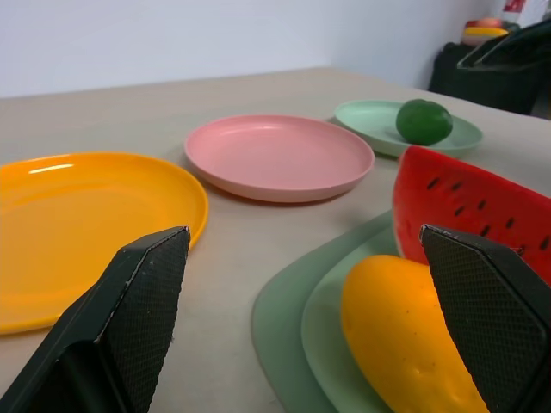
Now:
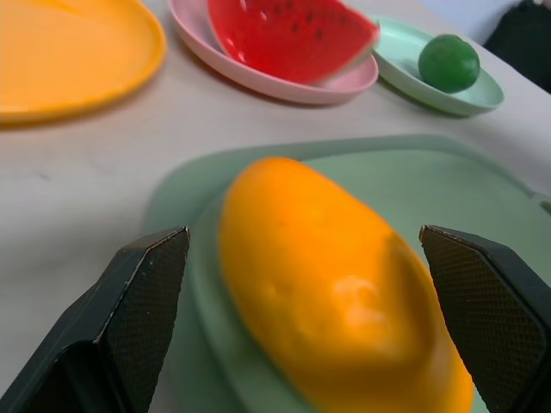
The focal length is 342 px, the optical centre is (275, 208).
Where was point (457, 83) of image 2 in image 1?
[438, 135]
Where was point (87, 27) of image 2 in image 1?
[133, 199]
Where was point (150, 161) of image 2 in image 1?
[237, 298]
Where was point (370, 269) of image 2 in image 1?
hidden
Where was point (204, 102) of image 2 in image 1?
[251, 229]
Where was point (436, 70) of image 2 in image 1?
[416, 131]
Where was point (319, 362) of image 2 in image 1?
out of view
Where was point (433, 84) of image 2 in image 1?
[419, 142]
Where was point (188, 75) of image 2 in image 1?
[227, 210]
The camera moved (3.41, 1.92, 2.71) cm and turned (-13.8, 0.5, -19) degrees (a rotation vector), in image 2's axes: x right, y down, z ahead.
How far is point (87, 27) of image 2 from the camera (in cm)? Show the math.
In image 1: (133, 199)
Lens distortion: small
With the camera's turn undone = (133, 199) rotated by (13.8, -0.5, 19) degrees = (147, 66)
Disparity in x = 147 − 87 = 60 px
Pixels from centre = 147 − 275 = -128 px
Depth = (focal length × move right − pixels from centre × move ahead) ÷ disparity = (342 × 3.41 − (-128) × 2.71) ÷ 60 = (1166.22 − (-346.88)) ÷ 60 = 1513.1 ÷ 60 = 25.2 cm
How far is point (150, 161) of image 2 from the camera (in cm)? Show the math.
In image 1: (237, 298)
Lens distortion: small
With the camera's turn undone = (237, 298) rotated by (13.8, -0.5, 19) degrees = (222, 198)
Disparity in x = 222 − 150 = 72 px
Pixels from centre = 222 − 275 = -53 px
Depth = (focal length × move right − pixels from centre × move ahead) ÷ disparity = (342 × 3.41 − (-53) × 2.71) ÷ 72 = (1166.22 − (-143.63)) ÷ 72 = 1309.85 ÷ 72 = 18.2 cm
